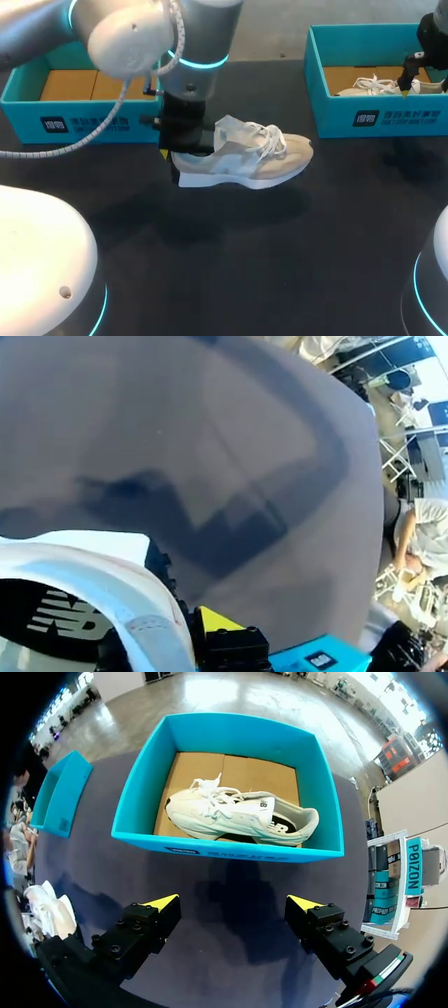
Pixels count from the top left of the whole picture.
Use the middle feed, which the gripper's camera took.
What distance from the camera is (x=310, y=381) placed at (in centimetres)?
41.4

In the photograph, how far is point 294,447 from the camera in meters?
0.369

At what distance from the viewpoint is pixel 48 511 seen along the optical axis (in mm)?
204

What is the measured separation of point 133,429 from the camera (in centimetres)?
25.6

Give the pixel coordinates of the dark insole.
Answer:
(1,628)

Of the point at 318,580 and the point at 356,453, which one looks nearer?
the point at 318,580

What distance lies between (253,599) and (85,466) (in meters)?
0.311

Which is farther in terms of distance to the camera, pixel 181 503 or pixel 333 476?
pixel 333 476

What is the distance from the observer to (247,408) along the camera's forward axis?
13.05 inches

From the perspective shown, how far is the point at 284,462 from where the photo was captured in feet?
1.169

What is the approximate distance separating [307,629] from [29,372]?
0.695 m

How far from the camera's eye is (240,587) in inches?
12.23

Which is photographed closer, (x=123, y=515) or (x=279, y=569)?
(x=123, y=515)

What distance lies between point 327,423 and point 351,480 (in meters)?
0.140

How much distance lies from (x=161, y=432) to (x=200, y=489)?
0.307 feet

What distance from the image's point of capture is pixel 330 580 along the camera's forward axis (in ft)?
1.332

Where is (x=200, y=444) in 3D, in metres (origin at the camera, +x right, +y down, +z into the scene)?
(-0.030, -0.083, 0.294)

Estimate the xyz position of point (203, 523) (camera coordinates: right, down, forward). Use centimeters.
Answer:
(-2.8, 2.6, 29.0)
